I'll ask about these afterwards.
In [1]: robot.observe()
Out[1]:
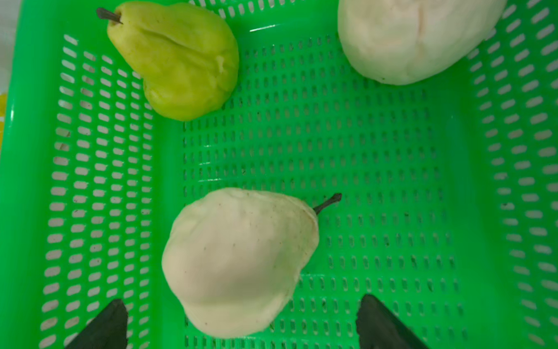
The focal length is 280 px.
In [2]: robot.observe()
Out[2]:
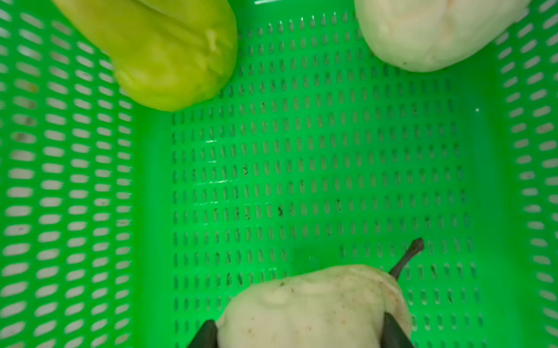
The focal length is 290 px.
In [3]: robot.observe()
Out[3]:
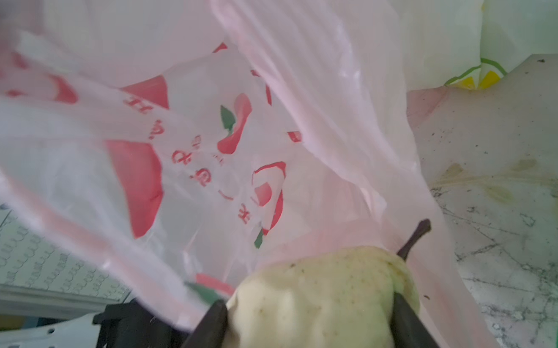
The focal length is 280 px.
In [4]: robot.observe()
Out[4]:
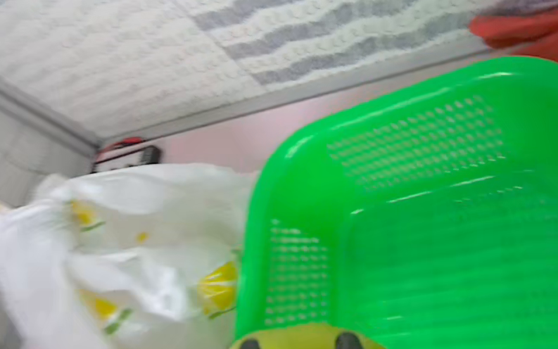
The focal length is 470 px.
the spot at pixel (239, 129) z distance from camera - 610 millimetres.
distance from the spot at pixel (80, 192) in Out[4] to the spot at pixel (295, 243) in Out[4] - 194 millimetres.
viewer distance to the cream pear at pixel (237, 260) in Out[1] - 122 millimetres.
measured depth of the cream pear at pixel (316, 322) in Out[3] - 76 millimetres.
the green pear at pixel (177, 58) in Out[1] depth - 143 millimetres.
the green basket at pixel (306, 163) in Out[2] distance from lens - 168 millimetres.
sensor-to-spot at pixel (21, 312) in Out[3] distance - 592 millimetres.
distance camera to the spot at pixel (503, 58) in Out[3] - 230 millimetres.
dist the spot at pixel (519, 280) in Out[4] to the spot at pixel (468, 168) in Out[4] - 85 millimetres.
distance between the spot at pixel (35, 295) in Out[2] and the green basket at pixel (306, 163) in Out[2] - 136 millimetres.
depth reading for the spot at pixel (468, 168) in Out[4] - 386 millimetres.
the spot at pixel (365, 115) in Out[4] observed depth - 369 millimetres.
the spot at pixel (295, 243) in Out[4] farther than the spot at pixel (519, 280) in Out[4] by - 64 millimetres.
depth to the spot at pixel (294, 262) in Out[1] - 140 millimetres.
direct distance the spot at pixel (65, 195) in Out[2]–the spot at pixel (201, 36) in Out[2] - 95 millimetres.
